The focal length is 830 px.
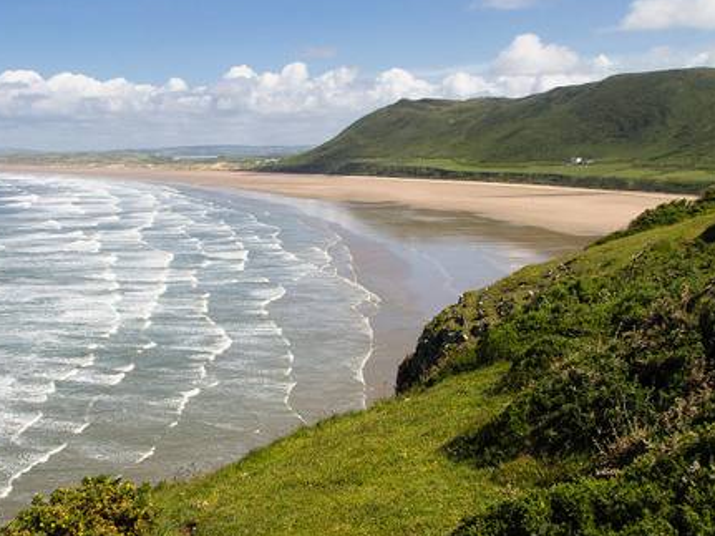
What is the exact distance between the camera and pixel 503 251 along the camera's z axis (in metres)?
68.9

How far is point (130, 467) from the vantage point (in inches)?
945

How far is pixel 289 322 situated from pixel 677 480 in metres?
34.3

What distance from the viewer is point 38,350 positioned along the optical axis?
36.8 m

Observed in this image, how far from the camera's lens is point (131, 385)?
3188 centimetres

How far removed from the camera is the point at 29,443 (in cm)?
2571

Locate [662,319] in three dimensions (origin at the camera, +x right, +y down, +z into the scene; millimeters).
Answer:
(5761, 1000, 16453)

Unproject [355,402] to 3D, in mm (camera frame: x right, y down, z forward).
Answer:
(-82, 4842, 29789)

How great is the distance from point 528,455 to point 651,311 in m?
5.25

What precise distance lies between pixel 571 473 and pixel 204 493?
7358 millimetres

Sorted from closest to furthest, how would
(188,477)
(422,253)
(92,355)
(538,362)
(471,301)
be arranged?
(538,362), (188,477), (471,301), (92,355), (422,253)

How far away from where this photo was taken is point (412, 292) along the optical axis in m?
51.3

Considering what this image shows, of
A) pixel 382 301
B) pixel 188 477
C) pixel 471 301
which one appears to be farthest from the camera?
pixel 382 301

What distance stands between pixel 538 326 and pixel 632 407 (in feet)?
28.6

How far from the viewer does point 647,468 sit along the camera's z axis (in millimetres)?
10184

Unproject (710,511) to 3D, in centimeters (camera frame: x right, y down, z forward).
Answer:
(354, 247, 869)

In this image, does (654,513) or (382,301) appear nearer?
(654,513)

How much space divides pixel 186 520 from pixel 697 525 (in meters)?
8.25

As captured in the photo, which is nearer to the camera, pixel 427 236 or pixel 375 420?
pixel 375 420

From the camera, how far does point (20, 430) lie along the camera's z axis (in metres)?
26.8

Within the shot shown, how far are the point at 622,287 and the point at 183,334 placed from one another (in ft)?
76.5

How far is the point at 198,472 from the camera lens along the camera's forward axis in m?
23.4

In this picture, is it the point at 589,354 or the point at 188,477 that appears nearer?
the point at 589,354
